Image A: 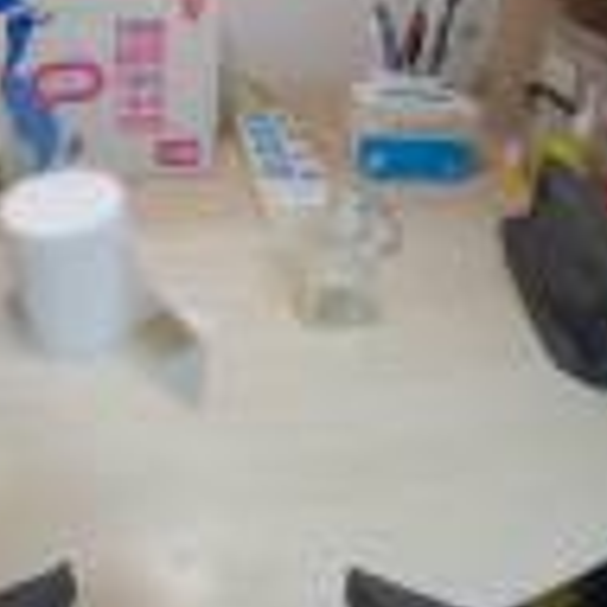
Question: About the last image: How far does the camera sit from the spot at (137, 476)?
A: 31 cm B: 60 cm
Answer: A

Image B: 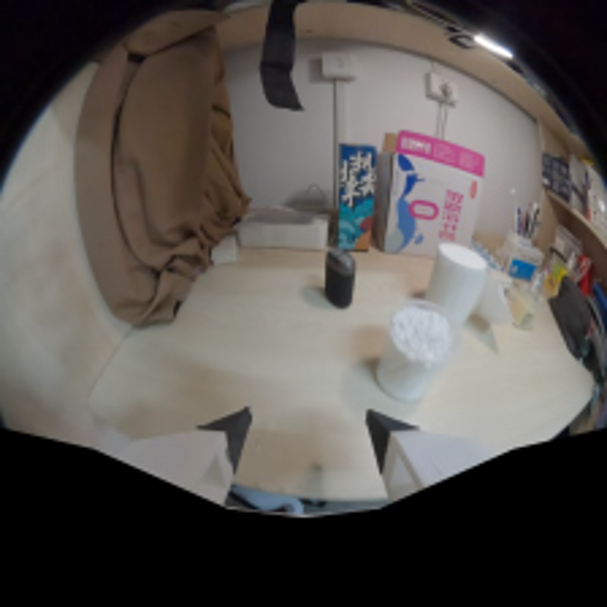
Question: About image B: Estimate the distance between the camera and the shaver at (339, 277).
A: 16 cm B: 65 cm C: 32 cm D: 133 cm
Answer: C

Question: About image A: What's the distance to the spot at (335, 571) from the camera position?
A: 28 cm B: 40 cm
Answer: A

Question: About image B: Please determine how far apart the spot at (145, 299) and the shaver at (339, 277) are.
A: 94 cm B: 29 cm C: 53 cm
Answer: B

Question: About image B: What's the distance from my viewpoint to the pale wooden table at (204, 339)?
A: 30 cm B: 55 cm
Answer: A

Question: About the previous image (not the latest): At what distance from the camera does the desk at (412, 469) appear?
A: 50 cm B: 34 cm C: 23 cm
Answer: B

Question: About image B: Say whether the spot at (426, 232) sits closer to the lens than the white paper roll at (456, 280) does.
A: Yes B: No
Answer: B

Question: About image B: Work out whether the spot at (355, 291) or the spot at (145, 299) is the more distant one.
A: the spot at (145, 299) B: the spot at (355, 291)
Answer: B

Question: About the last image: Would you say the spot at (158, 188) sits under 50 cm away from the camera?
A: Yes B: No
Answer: A

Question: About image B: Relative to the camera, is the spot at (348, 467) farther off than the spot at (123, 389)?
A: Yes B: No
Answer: B

